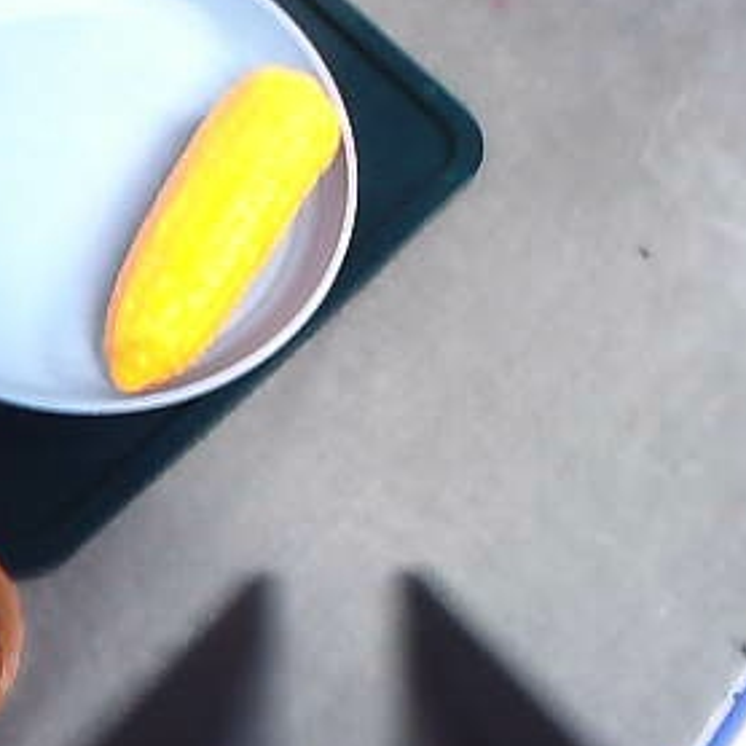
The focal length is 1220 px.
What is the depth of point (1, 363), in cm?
42.6
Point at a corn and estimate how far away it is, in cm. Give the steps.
Position in the image: (267, 140)
Edges: (112, 381), (308, 76)
Apparent size = √((308 − 112)² + (381 − 76)²) = 363 px
Physical size ≈ 14.1 cm
Distance = focal length × physical size ÷ apparent size = 1220 × 14.1 ÷ 363 = 47.4 cm
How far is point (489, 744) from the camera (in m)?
0.086
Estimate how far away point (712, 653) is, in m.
0.454
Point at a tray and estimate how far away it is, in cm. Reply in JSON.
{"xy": [33, 481], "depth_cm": 42.1}
